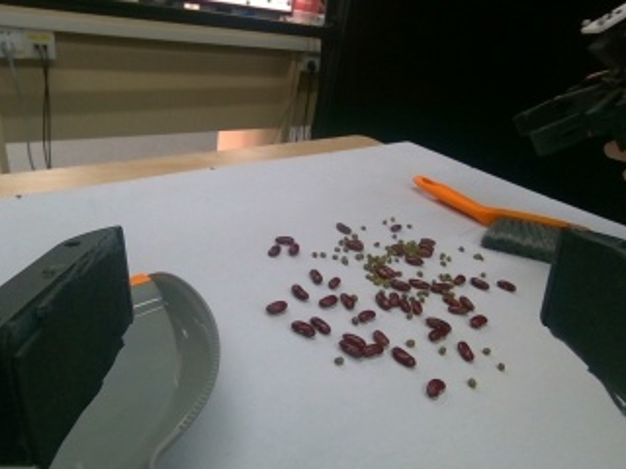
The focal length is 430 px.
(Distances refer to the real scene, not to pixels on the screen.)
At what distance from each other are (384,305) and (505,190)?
1.259 feet

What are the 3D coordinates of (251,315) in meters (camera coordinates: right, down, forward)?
(-0.041, 0.054, 0.280)

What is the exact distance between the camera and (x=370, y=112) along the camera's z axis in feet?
4.587

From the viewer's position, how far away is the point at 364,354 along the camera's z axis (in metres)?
0.265

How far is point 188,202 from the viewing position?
409 mm

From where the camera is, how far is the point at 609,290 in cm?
8.2

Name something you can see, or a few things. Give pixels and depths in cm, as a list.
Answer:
- orange-handled brush (484, 217): 48.3 cm
- pan (171, 362): 23.0 cm

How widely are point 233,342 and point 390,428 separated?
101mm

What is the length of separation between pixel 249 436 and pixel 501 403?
0.149 meters

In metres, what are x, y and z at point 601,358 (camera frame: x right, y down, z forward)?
(0.055, 0.024, 0.083)

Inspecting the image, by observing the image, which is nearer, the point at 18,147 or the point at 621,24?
the point at 621,24

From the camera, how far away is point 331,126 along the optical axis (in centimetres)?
160.9

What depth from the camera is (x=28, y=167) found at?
4.630 ft

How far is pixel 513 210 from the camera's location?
1.784 ft

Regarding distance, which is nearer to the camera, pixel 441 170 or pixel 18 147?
pixel 441 170

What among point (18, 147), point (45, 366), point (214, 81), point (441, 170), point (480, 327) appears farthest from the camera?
point (214, 81)

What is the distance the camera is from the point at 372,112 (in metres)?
1.392

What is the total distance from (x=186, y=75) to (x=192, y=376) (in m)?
1.560
